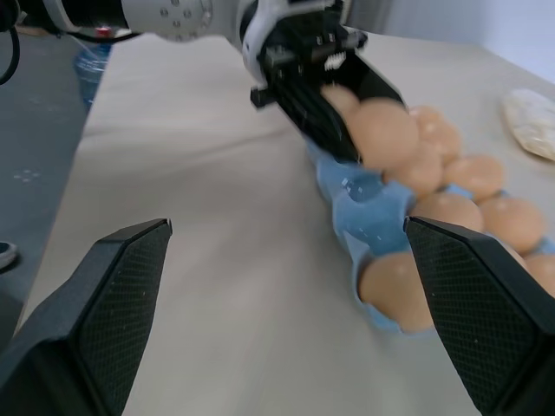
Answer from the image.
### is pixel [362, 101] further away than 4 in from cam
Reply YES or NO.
YES

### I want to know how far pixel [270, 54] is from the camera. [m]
~0.217 m

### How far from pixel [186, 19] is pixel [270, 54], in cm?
~8.9 cm

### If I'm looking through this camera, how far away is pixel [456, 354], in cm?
~7.8 cm

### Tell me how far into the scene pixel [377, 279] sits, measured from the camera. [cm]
~17.4 cm

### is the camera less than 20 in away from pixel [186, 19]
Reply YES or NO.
YES

